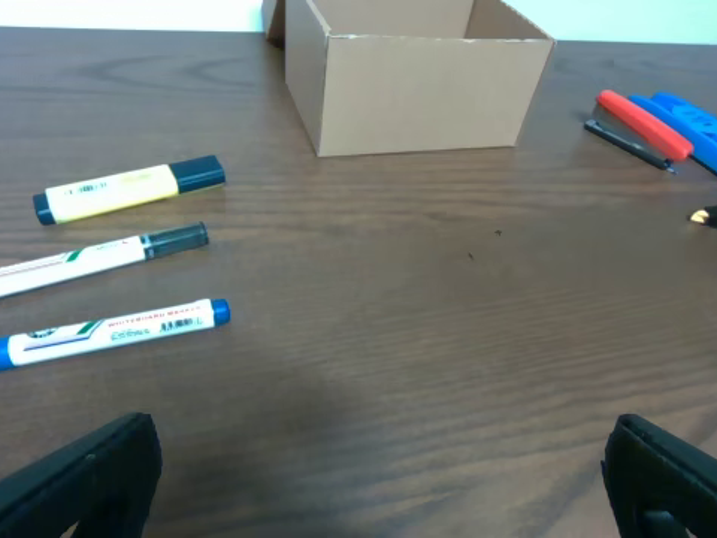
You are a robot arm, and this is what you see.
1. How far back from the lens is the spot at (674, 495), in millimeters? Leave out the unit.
72
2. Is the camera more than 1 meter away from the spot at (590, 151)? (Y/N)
N.
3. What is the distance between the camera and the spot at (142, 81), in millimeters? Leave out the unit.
444
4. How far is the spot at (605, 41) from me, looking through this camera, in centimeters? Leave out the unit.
70.7
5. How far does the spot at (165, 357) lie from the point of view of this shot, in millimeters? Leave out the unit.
254
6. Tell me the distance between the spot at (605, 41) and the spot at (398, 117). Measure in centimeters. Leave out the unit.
51.7
